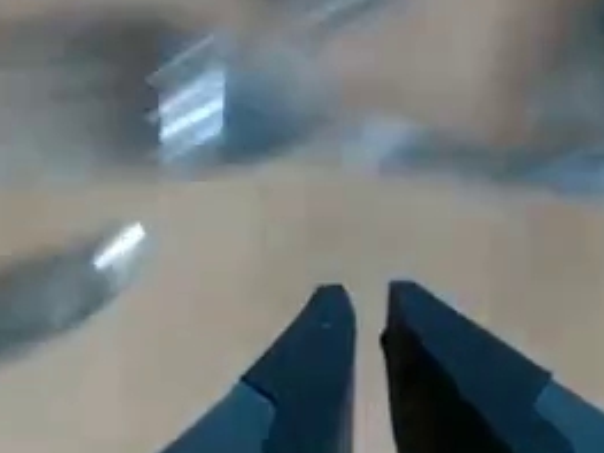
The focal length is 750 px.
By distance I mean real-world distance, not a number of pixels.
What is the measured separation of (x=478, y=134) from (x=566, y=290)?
3.7 cm

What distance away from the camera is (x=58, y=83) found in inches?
5.58

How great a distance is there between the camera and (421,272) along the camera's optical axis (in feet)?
0.489

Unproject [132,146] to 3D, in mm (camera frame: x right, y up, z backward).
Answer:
(-33, 16, -146)

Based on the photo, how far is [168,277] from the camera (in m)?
0.161

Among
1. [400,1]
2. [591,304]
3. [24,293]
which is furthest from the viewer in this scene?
[24,293]

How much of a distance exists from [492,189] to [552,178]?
1.1 cm

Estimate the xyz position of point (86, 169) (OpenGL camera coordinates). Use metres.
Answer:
(-0.044, 0.012, -0.151)

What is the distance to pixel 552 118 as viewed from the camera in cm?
12.8

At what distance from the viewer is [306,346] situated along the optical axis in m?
0.082

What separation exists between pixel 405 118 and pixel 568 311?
0.052 m

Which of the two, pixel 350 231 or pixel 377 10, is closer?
pixel 377 10

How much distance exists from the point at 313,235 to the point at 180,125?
0.111 ft

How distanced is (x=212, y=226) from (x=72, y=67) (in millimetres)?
41

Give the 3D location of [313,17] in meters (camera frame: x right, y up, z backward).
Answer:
(0.002, 0.036, -0.127)

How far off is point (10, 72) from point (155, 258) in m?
0.047

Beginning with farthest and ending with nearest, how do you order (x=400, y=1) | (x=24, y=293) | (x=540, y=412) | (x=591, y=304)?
(x=24, y=293)
(x=591, y=304)
(x=400, y=1)
(x=540, y=412)

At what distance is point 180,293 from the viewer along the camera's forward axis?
0.162 metres

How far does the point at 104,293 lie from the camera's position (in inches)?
6.54

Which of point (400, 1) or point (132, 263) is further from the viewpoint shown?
point (132, 263)

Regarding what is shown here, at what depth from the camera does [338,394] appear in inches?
2.80

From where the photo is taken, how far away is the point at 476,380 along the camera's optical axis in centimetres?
7.4

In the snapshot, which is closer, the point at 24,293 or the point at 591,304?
the point at 591,304
